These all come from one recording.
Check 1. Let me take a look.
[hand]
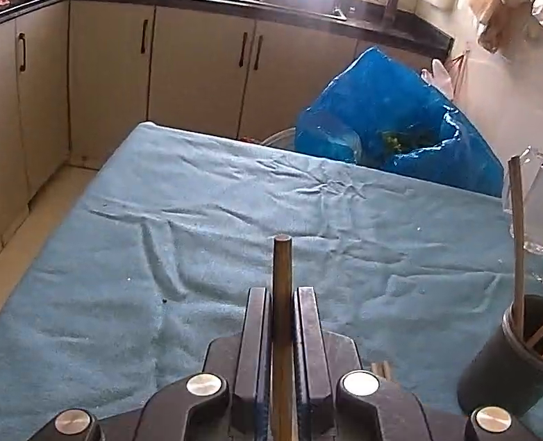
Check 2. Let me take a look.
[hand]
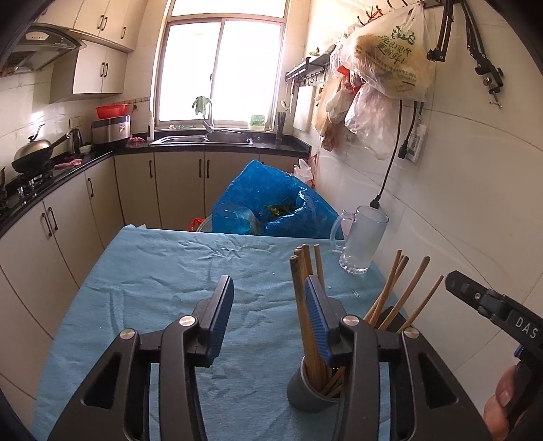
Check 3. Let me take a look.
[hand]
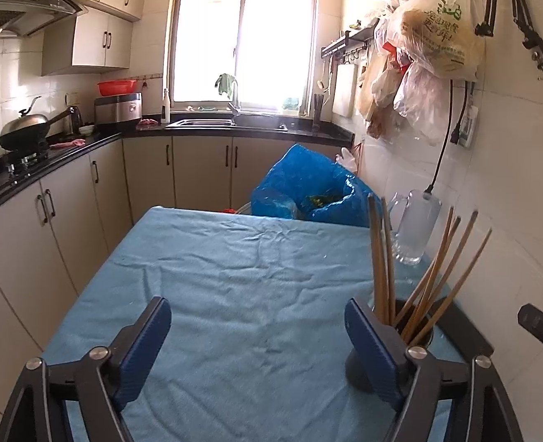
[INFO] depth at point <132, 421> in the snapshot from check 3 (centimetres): 18
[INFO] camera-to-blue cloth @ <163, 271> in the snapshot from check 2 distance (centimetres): 39
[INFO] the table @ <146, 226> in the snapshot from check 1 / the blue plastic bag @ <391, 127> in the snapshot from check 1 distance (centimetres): 64
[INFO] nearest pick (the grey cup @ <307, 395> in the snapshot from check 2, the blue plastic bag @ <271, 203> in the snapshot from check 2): grey cup
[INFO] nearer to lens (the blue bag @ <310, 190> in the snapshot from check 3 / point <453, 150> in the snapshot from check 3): point <453, 150> in the snapshot from check 3
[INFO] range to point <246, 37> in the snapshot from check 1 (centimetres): 140
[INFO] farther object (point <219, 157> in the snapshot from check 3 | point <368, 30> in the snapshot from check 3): point <219, 157> in the snapshot from check 3
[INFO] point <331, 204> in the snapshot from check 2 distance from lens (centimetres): 104
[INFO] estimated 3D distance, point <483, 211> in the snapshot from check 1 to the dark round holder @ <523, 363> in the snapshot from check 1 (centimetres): 40
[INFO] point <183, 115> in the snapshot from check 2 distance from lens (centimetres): 167
